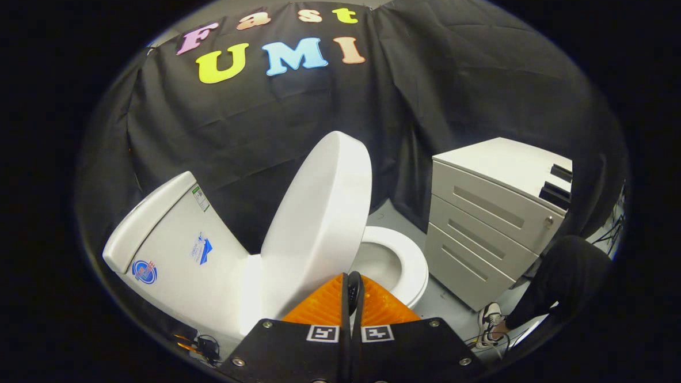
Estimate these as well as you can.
Taking depth into account, what's the distance between the spot at (x=449, y=170) and the spot at (x=430, y=136)? Use cm. Tell me briefly. -> 65.9 cm
What depth would a depth sensor at the camera report for the pale grey three-drawer metal cabinet located at (x=488, y=219)? Use cm. Tell me briefly. -> Looks like 32.4 cm.
Work out how much farther the spot at (x=477, y=84) lies from the camera than the spot at (x=498, y=239) does. Use cm. Tell me briefly. -> The gap is 27.6 cm.
